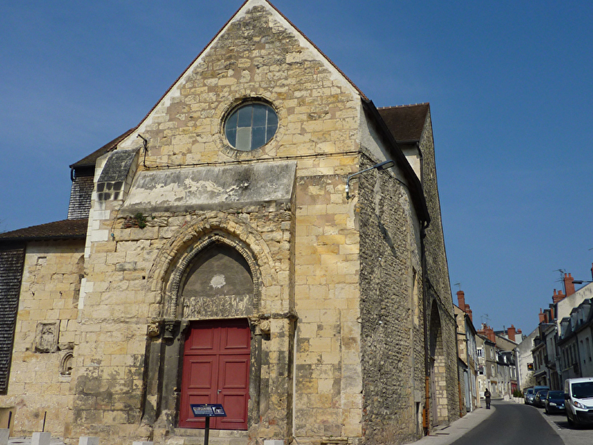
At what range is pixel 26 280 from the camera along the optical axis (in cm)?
1463

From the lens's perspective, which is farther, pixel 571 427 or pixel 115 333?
pixel 571 427

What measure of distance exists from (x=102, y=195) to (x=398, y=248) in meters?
6.49

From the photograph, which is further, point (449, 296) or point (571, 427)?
point (449, 296)

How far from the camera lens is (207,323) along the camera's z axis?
428 inches

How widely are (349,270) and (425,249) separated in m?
7.13

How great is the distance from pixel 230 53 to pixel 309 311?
590cm

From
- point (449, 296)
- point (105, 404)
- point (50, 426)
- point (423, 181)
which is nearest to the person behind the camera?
point (105, 404)

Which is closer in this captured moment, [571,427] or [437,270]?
[571,427]

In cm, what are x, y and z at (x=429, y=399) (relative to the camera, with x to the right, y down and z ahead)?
(357, 475, 1501)

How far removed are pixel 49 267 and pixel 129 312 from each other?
4905 millimetres

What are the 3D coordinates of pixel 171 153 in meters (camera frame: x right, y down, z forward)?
(-2.63, -1.47, 12.05)

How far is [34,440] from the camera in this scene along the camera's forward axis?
8775 millimetres

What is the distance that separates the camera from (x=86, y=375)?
10.7 m

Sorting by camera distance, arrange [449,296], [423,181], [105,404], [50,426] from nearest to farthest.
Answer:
[105,404]
[50,426]
[423,181]
[449,296]

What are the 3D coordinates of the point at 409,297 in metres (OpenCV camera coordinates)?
(2.64, 1.76, 13.09)

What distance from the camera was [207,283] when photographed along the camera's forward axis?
36.1 ft

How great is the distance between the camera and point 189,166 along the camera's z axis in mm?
11840

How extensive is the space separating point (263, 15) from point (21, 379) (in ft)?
33.6

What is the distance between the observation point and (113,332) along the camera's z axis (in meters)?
10.8

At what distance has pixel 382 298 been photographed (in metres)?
11.2

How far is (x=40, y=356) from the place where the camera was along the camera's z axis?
542 inches

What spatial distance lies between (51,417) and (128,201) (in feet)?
18.5
